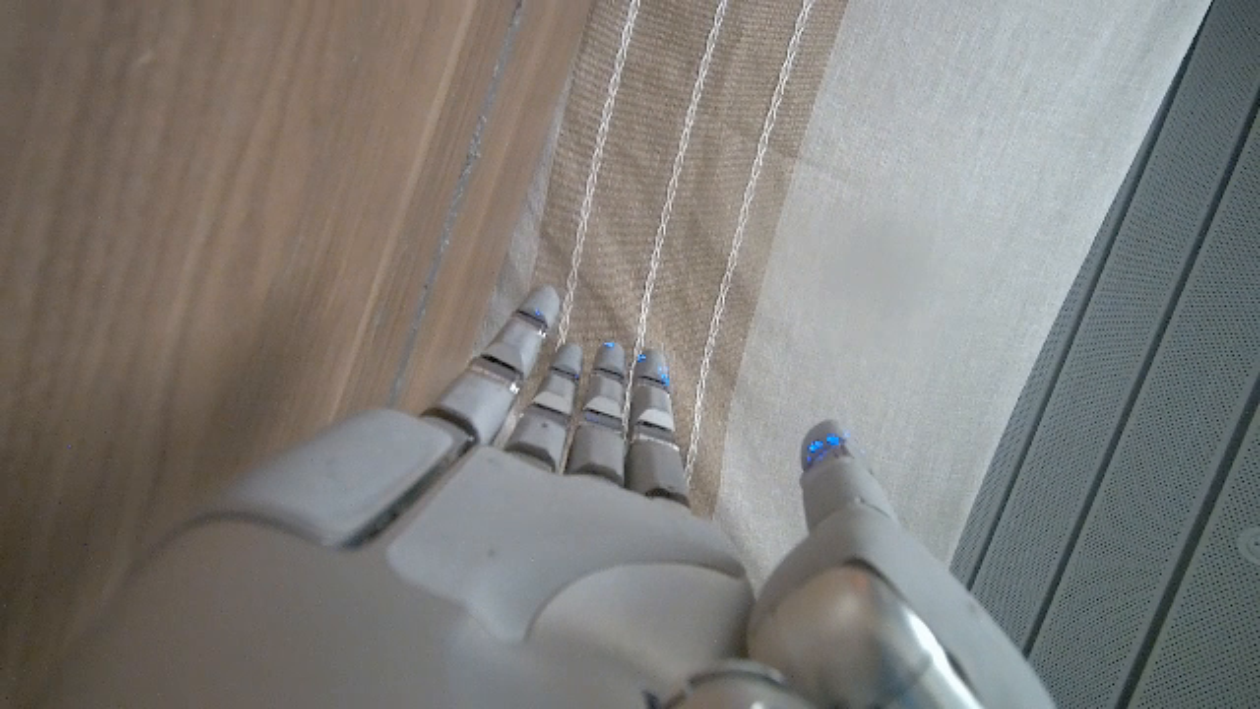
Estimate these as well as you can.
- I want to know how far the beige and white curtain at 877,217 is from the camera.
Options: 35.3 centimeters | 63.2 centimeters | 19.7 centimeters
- 63.2 centimeters
